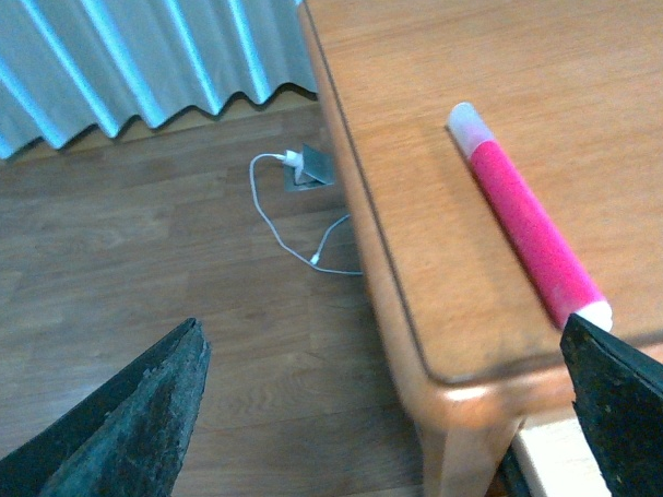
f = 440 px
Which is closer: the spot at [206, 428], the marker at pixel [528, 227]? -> The marker at pixel [528, 227] is the nearer one.
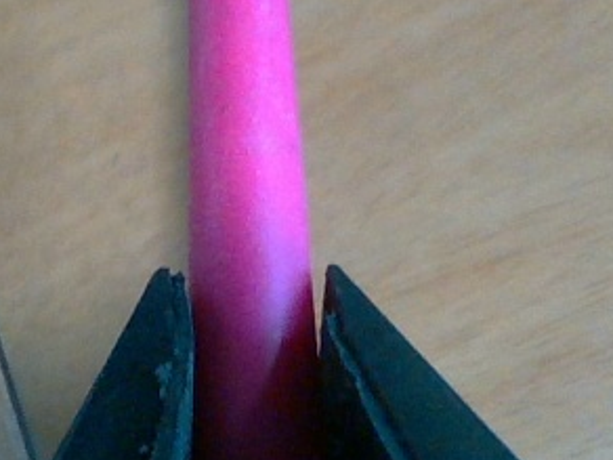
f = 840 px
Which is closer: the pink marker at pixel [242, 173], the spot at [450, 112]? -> The pink marker at pixel [242, 173] is the nearer one.
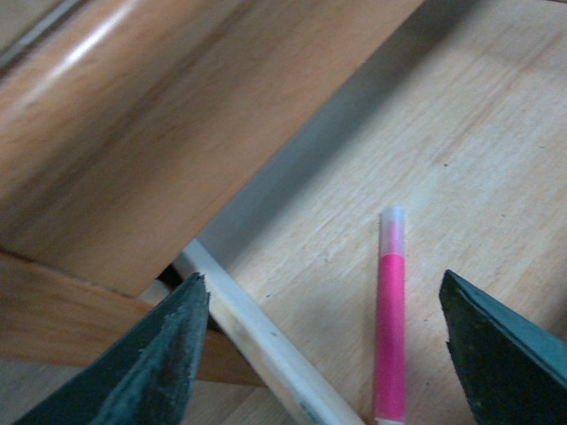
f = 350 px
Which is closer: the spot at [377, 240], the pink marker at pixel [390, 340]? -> The pink marker at pixel [390, 340] is the nearer one.
